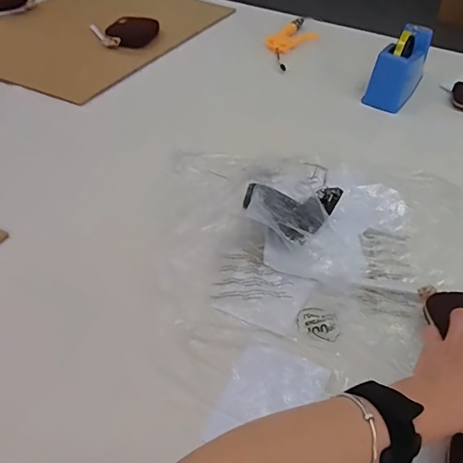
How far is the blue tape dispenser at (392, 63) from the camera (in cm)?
86.2
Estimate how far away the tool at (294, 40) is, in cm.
98.4
